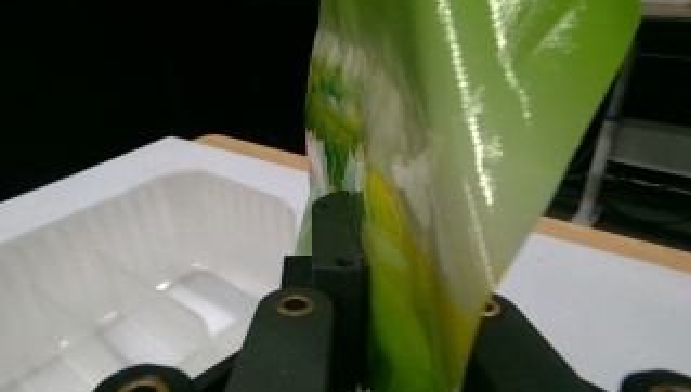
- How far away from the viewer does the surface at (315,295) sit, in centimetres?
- 7.6 centimetres or so.
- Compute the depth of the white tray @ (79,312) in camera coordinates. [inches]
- 13.0 inches.
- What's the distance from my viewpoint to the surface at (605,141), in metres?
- That's 1.518 metres.
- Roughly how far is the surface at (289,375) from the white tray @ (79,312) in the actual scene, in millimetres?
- 335 millimetres
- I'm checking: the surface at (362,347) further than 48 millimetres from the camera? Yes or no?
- Yes.
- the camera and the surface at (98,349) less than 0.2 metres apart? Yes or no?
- No.
